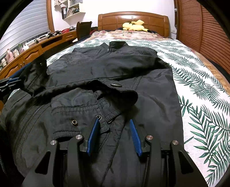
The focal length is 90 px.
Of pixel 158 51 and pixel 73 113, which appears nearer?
pixel 73 113

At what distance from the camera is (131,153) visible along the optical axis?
3.51 inches

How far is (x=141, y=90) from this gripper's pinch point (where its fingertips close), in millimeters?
82

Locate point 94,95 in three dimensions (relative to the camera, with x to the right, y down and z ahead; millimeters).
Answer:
(-32, 3, 154)

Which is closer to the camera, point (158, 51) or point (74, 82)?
point (74, 82)

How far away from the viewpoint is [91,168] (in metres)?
0.076

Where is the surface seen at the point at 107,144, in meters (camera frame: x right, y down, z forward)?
(-0.007, 0.065, 0.100)

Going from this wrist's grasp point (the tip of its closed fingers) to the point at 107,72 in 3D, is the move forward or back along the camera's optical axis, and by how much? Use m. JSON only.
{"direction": "forward", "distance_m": 0.074}

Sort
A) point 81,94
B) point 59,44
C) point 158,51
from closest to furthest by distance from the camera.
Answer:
1. point 81,94
2. point 158,51
3. point 59,44

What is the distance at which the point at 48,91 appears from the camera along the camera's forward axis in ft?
0.526

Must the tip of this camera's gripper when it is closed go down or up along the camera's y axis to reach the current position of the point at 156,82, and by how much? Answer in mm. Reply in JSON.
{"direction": "up", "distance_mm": 62}

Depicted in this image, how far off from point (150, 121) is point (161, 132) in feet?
0.078

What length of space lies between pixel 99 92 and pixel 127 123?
0.239ft

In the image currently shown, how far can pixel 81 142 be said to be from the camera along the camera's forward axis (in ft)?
0.234

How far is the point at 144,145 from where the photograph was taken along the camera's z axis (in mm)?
66

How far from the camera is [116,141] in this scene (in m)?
0.104

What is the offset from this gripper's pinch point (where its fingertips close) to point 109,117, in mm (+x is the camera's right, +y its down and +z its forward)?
(-7, -3, -4)

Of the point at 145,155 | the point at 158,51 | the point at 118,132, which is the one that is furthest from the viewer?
the point at 158,51

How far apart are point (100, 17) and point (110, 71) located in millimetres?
1945

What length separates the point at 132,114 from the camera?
5.03 inches

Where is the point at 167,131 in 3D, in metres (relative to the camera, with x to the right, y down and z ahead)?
(0.074, 0.051, 0.099)

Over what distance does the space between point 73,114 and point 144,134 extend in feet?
0.331

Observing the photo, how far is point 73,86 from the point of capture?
0.168 metres

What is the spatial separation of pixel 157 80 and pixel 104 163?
0.620 feet

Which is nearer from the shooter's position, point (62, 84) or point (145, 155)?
point (145, 155)

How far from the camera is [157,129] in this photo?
10.6 cm

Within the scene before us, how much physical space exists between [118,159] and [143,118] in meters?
0.067
